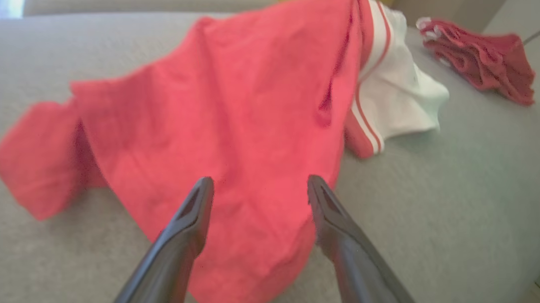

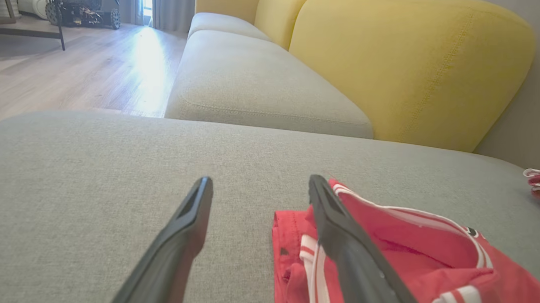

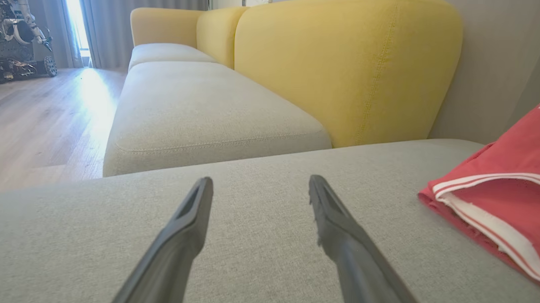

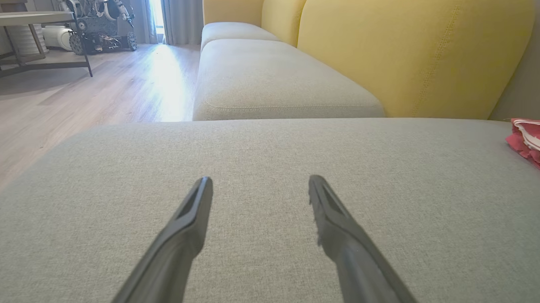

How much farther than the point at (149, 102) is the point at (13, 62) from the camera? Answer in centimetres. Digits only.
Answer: 51.0
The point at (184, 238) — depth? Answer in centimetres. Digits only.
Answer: 7.3
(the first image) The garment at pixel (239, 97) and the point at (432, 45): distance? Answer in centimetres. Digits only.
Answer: 39.4
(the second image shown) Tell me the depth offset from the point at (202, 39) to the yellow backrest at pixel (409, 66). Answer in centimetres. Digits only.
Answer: -49.1
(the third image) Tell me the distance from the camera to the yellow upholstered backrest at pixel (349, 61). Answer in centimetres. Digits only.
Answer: 65.3
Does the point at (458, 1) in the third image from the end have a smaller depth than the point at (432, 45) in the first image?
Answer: no
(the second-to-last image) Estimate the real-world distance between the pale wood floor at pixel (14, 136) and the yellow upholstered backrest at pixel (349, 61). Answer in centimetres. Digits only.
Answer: 165.2
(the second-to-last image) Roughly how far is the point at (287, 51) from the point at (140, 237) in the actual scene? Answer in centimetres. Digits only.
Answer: 85.8
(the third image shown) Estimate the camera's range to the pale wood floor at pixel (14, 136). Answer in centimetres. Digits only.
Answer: 118.3
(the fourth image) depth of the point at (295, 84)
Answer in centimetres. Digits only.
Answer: 75.1
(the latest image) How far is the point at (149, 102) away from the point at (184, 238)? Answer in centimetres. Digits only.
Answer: 167.0
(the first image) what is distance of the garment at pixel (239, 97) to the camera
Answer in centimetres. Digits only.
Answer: 17.4
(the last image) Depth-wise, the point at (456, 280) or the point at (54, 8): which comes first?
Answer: point at (456, 280)
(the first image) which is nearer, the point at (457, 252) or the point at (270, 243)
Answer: point at (270, 243)
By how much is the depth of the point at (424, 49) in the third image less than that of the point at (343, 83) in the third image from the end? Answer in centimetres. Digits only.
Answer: 33.4
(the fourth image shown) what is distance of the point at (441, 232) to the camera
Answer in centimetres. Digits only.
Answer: 25.4
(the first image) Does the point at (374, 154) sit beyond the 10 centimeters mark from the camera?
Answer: yes
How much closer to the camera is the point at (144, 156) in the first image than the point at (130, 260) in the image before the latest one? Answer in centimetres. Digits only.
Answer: 6.8
